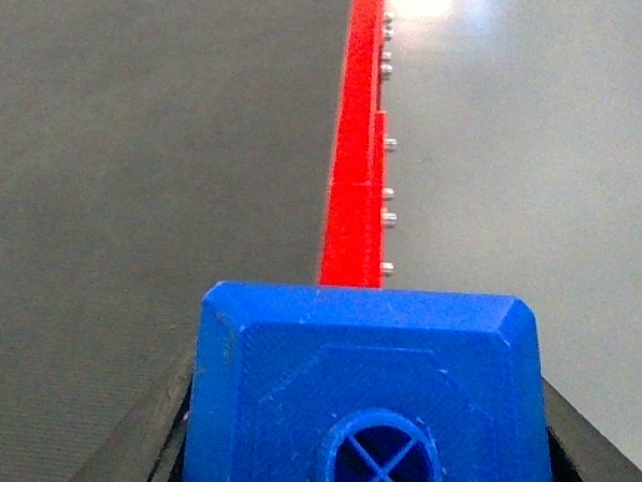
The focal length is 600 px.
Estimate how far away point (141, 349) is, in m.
0.333
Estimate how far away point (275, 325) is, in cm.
6.9
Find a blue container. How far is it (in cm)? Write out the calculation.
Position in the image: (363, 416)
Edge pixels: (190, 415), (544, 415)
Span in the image = 544 − 190 = 354 px
Physical span ≈ 4.3 cm
Distance = focal length × physical span ÷ span in the image = 600 × 4.3 ÷ 354 = 7.3 cm
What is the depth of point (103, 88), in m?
0.551
